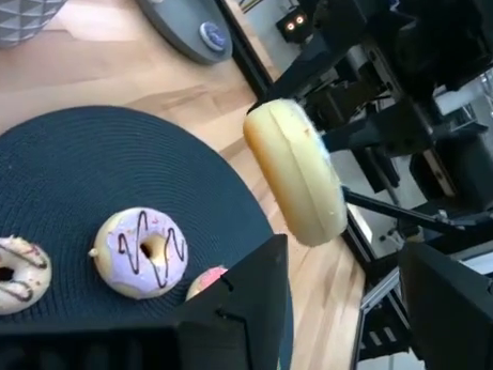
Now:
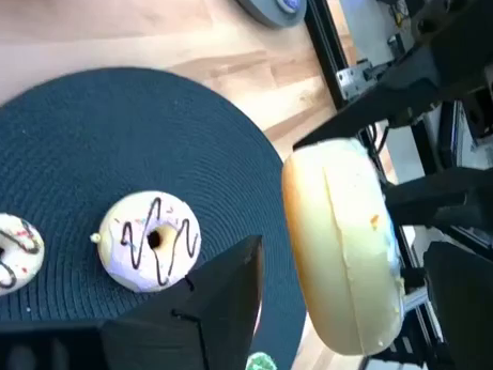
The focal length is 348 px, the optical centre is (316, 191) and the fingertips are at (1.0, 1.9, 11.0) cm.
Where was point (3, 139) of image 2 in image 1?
out of view
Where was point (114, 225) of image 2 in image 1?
[110, 237]
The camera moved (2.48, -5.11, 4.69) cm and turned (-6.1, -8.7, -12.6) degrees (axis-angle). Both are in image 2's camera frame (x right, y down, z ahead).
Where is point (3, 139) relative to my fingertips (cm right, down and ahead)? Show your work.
Match in image 1: out of view, so can't triangulate
Depth ~ 22.7 cm
Right of the camera ~ -20.7 cm
Down from the camera ~ -3.5 cm
Offset = (right, down, depth) - fingertips = (-20.7, -3.5, 22.7) - (1.0, 1.9, 11.0) = (-21.7, -5.4, 11.7) cm
Would closing now pinch that exact spot? no
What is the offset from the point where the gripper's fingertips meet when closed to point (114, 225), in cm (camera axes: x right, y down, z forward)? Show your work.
Match in image 1: (110, 237)
Lens distortion: small
With the camera's turn undone = (110, 237) rotated by (6.1, 8.7, 12.6) degrees = (175, 161)
Parallax in y = 161 - 225 = -64 px
Pixels from centre = 161 - 191 = -30 px
Depth = (focal length * move down - pixels from centre * move ahead) / parallax = (348 * (-5.11) - (-30) * 4.69) / (-64) = (-1778.28 - (-140.7)) / (-64) = -1637.58 / (-64) = 25.6 cm
Right of the camera = (x - centre x) * depth / focal length = (114 - 316) * 25.6 / 348 = -14.9 cm
Down from the camera = (y - centre y) * depth / focal length = (225 - 191) * 25.6 / 348 = 2.5 cm
Offset = (right, down, depth) - fingertips = (-14.9, 2.5, 25.6) - (1.0, 1.9, 11.0) = (-15.9, 0.6, 14.6) cm
Would closing now pinch that exact spot? no
